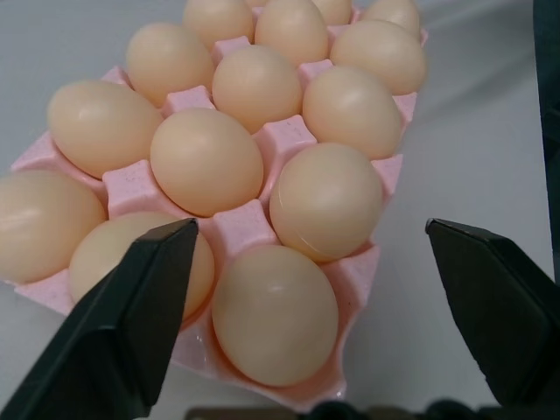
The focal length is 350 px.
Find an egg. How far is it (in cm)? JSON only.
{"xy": [275, 310], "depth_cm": 9.4}
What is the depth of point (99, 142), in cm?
12.3
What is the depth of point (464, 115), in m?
0.210
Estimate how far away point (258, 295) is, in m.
0.096
